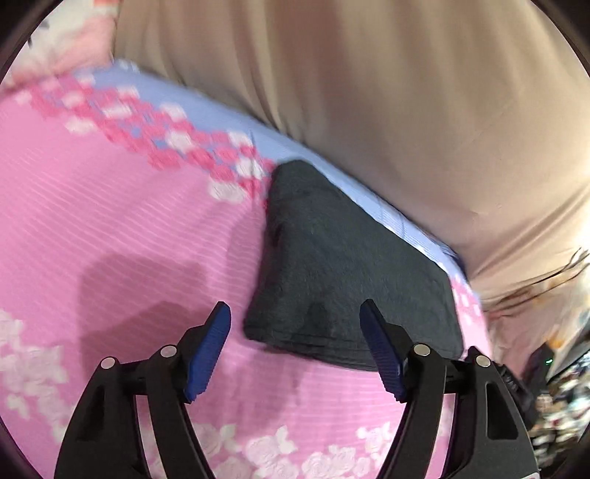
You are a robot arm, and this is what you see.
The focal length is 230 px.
[INFO] deeper of the dark grey pants at column 332, row 265 and the point at column 425, row 163: The point at column 425, row 163.
[INFO] the pink flowered bed sheet at column 111, row 221 depth estimate: 12.5 centimetres.
[INFO] farther item, the point at column 377, row 327 vs the point at column 250, row 67: The point at column 250, row 67.
[INFO] direct distance the dark grey pants at column 332, row 265–the point at column 377, row 327: 9.8 centimetres.
[INFO] the point at column 378, row 252 or the point at column 468, row 226 farther away: The point at column 468, row 226.
[INFO] the point at column 483, row 193 range from camera: 29.9 centimetres.
